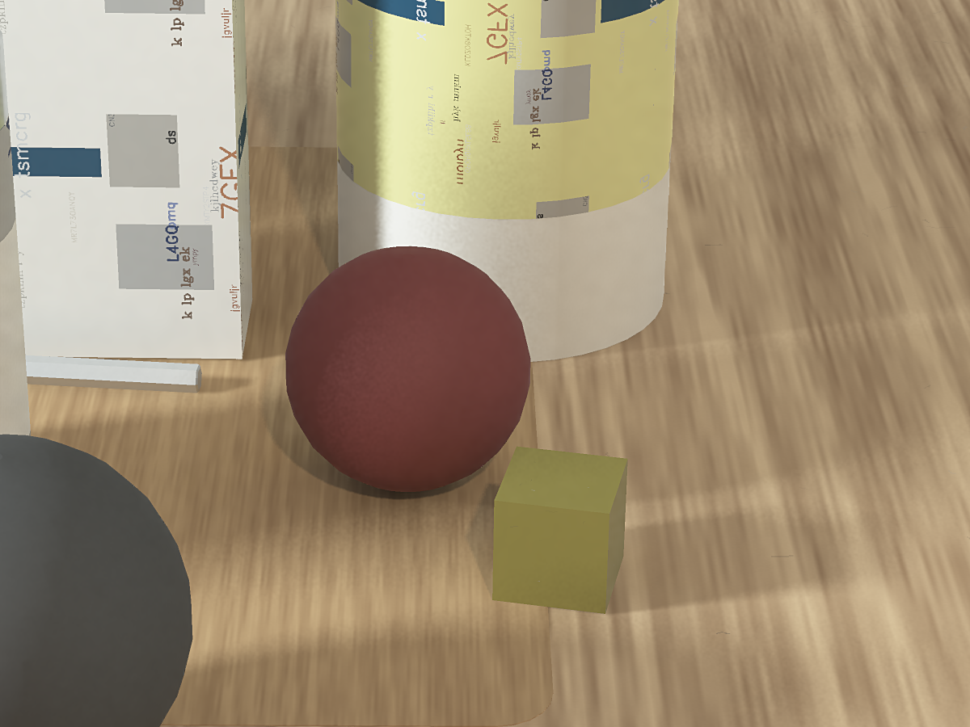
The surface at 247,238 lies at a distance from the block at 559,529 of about 6 in.
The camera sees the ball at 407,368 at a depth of 23 in.
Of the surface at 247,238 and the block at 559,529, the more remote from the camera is the surface at 247,238.
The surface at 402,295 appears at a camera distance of 24 in.
